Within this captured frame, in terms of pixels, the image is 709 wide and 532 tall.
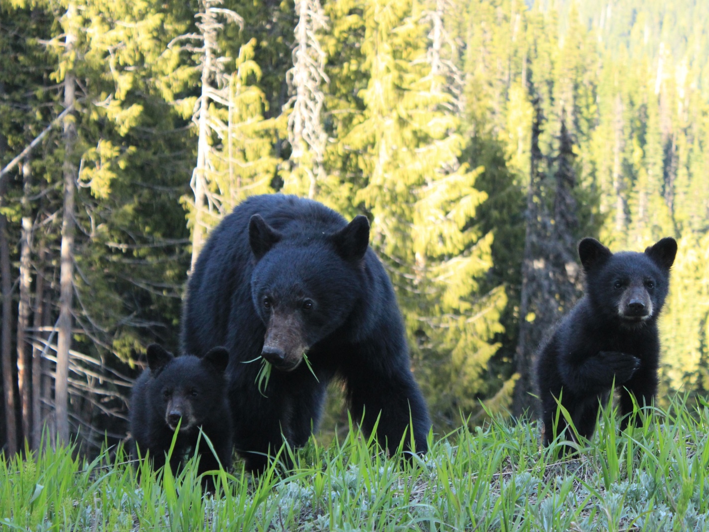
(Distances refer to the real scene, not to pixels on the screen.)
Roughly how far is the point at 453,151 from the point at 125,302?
9856mm

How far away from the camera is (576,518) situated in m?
2.83

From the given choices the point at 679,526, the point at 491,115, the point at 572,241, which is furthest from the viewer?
the point at 491,115

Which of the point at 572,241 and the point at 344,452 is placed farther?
the point at 572,241

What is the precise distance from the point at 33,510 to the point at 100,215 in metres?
17.4

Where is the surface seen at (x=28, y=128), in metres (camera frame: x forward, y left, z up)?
(20.44, 8.45, 3.57)

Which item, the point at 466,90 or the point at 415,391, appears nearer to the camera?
the point at 415,391

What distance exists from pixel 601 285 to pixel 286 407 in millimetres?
2170

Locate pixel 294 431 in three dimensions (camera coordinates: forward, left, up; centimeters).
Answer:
(587, 45, -124)

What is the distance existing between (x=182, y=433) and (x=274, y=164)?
638 inches

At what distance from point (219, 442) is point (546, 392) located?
2.04 meters

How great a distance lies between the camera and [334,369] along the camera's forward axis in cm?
529

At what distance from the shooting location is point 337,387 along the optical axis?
18.6 ft

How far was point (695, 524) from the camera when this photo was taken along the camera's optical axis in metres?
2.79

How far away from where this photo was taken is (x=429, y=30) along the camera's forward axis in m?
31.3

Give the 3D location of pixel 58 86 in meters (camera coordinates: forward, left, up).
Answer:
(19.78, 7.43, 4.51)

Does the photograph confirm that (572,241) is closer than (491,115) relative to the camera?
Yes

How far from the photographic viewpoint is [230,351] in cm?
512

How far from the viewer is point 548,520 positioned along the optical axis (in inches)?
110

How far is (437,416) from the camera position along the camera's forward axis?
70.4 ft

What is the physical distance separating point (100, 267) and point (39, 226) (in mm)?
1842

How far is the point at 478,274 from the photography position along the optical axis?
2248 centimetres

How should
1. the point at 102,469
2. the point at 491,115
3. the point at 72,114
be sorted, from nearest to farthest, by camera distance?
1. the point at 102,469
2. the point at 72,114
3. the point at 491,115
